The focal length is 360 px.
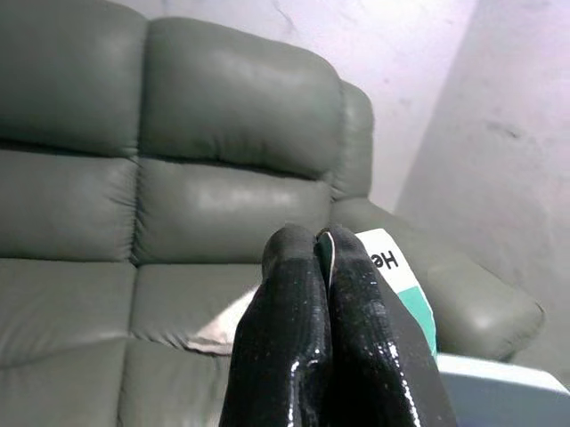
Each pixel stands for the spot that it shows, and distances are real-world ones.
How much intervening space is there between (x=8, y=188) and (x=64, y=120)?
0.626ft

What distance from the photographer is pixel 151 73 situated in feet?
2.700

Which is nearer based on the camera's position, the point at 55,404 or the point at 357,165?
the point at 55,404

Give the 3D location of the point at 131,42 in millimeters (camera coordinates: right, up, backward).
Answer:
(-359, 396, -820)

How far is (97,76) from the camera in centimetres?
79.5

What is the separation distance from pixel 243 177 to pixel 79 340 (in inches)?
19.99

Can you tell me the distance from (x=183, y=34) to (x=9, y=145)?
0.467m

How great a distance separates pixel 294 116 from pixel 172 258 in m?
0.457

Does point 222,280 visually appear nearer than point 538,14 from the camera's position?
Yes

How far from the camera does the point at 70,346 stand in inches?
22.30

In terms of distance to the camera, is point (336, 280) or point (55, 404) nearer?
point (336, 280)

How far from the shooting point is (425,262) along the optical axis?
833mm

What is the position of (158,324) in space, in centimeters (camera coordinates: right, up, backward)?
(-23.5, -19.9, -65.2)

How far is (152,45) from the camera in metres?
0.829

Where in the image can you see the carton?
[399, 287]

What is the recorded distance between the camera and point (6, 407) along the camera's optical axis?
455 mm

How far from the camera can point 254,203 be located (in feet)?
2.976

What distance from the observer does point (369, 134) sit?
3.692ft
